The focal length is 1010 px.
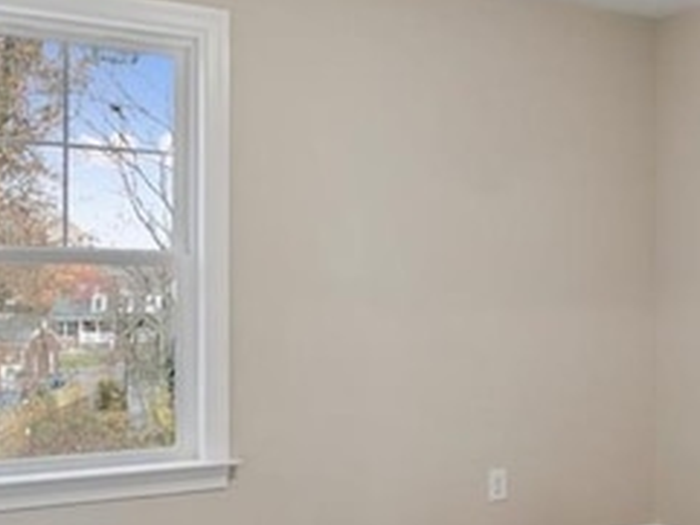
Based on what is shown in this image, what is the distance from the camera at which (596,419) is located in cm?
423

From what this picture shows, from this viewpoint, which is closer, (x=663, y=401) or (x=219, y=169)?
(x=219, y=169)

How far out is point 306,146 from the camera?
12.2 feet

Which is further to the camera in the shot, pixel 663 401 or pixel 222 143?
pixel 663 401

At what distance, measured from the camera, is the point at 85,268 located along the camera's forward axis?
3.47 meters

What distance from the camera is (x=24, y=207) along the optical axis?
3404 mm

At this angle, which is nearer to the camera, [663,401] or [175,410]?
[175,410]

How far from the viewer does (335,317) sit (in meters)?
3.74

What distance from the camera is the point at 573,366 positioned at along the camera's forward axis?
4.19 metres

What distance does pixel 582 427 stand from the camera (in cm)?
420

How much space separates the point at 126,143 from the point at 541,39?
5.72 ft

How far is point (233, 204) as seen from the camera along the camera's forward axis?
3576mm

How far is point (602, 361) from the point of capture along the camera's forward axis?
167 inches

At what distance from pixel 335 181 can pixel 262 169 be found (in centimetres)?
28

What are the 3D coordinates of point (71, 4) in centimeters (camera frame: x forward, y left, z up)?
(337, 86, 81)

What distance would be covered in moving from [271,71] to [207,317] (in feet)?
2.94

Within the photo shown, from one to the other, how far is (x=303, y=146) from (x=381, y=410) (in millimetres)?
1021

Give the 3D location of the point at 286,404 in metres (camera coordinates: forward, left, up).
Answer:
(3.65, 0.22, -0.51)

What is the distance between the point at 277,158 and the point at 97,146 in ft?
1.96

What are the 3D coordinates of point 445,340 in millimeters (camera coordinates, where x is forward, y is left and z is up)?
(3941, -383, -310)

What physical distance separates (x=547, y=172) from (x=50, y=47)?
1.94 meters
